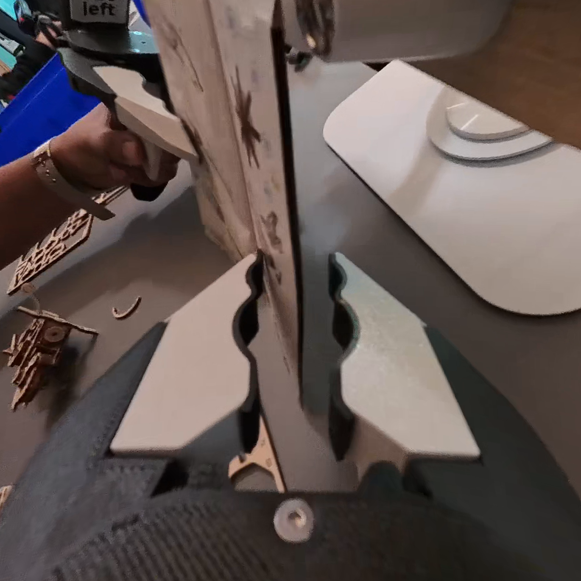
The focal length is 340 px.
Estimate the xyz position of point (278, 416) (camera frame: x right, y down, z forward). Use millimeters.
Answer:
(-6, 67, 184)

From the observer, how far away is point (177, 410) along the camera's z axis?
0.071 m

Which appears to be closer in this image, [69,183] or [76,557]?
[76,557]

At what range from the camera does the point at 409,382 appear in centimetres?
7.6

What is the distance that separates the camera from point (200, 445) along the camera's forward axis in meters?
0.065

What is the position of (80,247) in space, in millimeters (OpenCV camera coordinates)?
(-260, -53, 431)

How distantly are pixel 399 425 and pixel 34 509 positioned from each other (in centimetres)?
6.4

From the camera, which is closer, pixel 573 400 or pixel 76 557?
pixel 76 557

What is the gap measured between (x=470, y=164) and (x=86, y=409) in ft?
0.674

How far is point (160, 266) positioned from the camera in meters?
0.314

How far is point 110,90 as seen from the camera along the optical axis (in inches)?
8.22

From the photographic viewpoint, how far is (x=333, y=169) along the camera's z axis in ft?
0.821

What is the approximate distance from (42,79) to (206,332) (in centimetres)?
80.5

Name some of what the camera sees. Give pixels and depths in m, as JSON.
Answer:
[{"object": "small curved offcut", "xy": [127, 314], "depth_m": 0.304}, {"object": "partly built wooden model", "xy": [38, 351], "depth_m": 0.290}, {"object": "blue bin", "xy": [36, 115], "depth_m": 0.509}]

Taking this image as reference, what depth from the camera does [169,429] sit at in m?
0.067

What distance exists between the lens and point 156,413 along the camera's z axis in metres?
0.070

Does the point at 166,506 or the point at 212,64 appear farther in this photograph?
the point at 212,64

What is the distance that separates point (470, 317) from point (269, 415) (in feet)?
0.374
